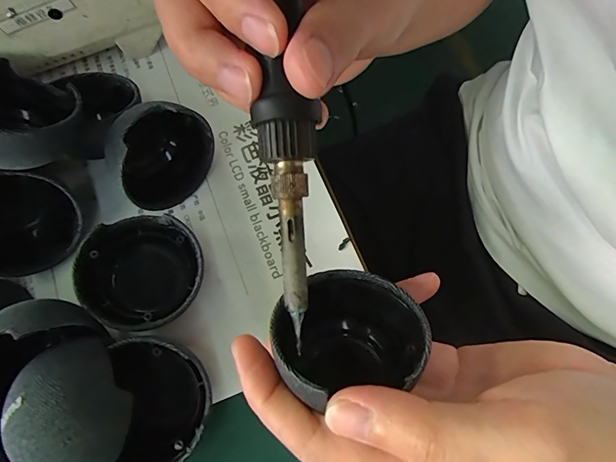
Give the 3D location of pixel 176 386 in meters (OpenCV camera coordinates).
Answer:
(-0.066, 0.078, 0.208)

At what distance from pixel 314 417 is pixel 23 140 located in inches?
6.76

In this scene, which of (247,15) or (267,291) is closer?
(247,15)

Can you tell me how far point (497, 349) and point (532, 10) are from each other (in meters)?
0.25

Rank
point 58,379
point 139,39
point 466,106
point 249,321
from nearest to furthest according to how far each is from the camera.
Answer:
point 58,379 → point 249,321 → point 139,39 → point 466,106

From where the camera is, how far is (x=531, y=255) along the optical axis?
1.087 ft

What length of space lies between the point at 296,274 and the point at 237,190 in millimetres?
131

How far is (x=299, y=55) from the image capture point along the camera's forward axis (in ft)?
0.39

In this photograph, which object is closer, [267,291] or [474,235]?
[267,291]

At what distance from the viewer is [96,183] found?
0.26 meters

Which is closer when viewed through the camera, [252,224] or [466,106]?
[252,224]

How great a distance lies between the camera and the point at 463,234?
374 millimetres

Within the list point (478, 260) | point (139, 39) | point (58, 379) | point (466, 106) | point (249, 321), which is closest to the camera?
point (58, 379)

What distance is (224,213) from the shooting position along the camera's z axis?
257mm

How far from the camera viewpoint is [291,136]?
5.31 inches

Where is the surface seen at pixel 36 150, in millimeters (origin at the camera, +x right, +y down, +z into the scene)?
(-127, -38, 194)

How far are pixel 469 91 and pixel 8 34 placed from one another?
38.6cm

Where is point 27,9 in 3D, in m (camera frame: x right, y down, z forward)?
(-0.158, -0.125, 0.233)

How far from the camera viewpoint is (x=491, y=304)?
13.79 inches

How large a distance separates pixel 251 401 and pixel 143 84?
0.24 m

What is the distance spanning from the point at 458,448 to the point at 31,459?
0.518ft

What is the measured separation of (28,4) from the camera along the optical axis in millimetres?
231

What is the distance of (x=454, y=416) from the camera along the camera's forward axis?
127mm
